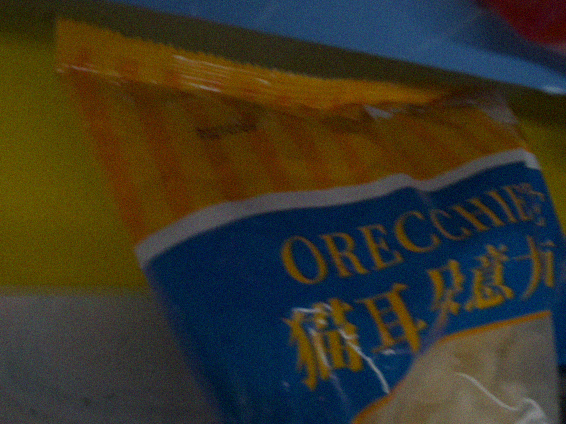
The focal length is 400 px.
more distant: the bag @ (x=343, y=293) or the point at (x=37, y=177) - The point at (x=37, y=177)
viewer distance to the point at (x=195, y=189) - 11.0 centimetres
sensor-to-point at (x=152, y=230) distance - 10.3 centimetres
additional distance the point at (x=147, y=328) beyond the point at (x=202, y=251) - 6.6 centimetres
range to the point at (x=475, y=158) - 14.7 centimetres
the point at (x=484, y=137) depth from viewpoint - 15.4 centimetres
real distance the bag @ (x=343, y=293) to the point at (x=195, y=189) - 4.8 centimetres
